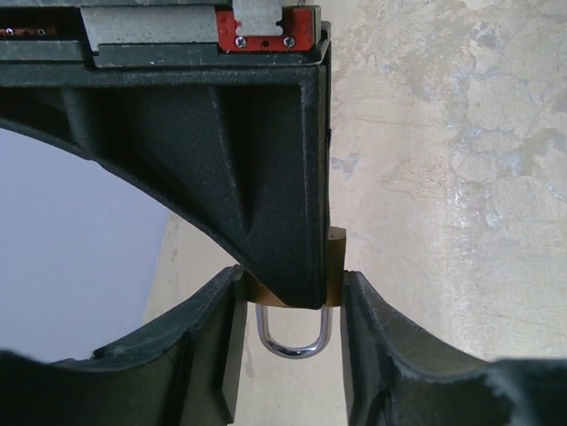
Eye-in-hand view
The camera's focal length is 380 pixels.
Q1. depth of the surface at <297, 399> relative to the surface at <497, 216>, how much more
[centimeters] Answer in a sentence.
A1. I'd say 8.8 centimetres.

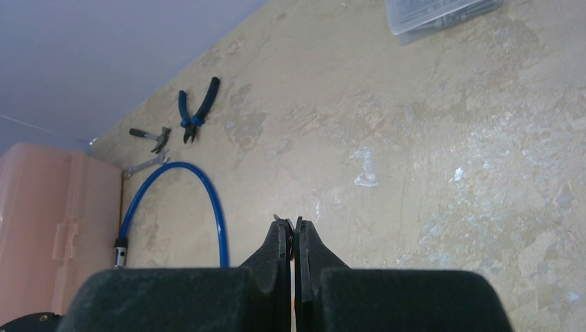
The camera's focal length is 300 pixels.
Q2. depth of the surface at <175, 196> relative to the surface at <461, 255>, how much more
[centimeters] Answer in a sentence.
A2. I'd say 28.9 centimetres.

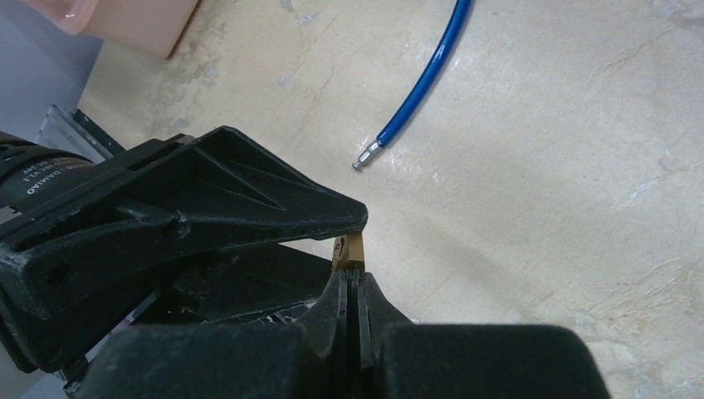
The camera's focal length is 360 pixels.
Q3. depth of the surface at <663, 309> relative to the surface at <174, 197>, how much more
[centimeters] Answer in a sentence.
A3. I'd say 10.2 centimetres.

